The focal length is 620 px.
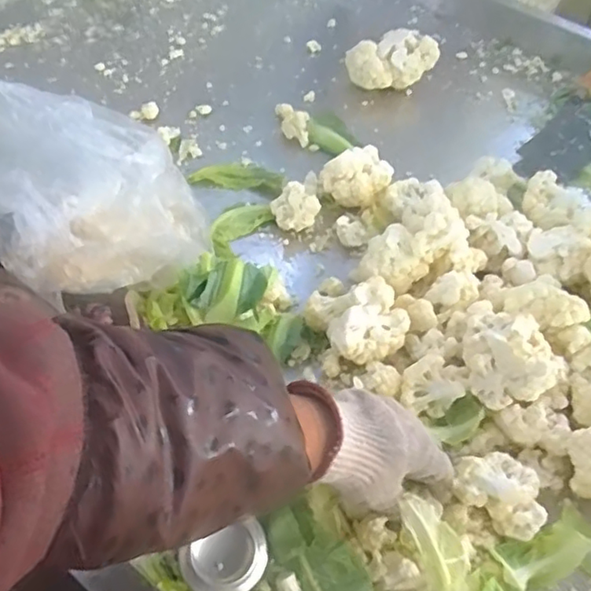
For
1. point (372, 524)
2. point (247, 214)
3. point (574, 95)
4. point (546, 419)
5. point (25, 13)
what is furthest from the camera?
point (25, 13)

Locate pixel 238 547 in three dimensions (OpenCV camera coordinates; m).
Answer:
(-0.042, 0.184, 0.450)

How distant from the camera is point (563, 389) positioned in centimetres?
58.4

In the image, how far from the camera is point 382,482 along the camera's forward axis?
1.458 feet

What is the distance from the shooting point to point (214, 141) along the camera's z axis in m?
0.843

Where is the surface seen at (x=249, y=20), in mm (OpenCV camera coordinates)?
(-75, -449, 1010)

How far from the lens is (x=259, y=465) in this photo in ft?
1.162

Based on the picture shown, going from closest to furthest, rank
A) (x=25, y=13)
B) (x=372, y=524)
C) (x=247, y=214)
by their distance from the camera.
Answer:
(x=372, y=524), (x=247, y=214), (x=25, y=13)

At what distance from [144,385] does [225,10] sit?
0.879m

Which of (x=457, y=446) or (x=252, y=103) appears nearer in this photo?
(x=457, y=446)

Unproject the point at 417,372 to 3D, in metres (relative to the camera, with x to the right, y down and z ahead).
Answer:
(0.117, 0.073, 0.591)

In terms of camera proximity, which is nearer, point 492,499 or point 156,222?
point 492,499

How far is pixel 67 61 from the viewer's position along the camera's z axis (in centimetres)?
92.8

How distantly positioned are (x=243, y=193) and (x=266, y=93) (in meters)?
0.205

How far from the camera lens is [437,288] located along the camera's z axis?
0.654m

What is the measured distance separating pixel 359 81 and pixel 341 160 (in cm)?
22.5

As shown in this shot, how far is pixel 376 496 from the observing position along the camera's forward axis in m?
0.453

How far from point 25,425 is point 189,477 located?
0.327 feet

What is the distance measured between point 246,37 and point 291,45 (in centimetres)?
8.0

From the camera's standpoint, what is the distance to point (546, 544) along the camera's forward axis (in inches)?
20.36

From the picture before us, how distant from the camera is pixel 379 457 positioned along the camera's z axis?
1.437 ft

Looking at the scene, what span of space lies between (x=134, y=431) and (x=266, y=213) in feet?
1.595

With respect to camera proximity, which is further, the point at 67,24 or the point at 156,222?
the point at 67,24
